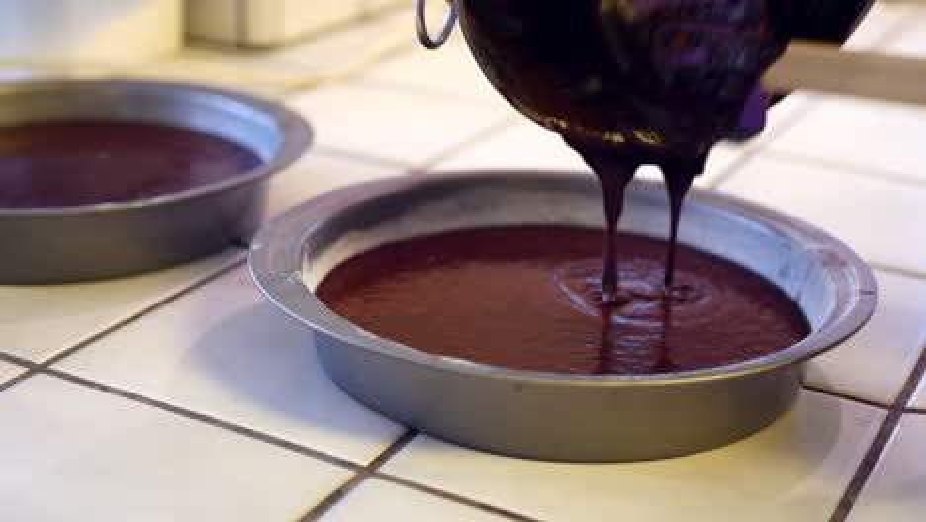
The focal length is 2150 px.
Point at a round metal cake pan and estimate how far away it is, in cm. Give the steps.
Pixel: (535, 392)
Edges: (256, 279), (843, 339)
Apparent span = √((843 - 256)² + (339 - 279)²) = 590 px
True span ≈ 24.0 cm
Distance = focal length × true span / apparent span = 2150 × 24.0 / 590 = 87.5 cm
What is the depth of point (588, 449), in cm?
84.7
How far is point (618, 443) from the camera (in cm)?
84.6
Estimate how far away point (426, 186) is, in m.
1.02
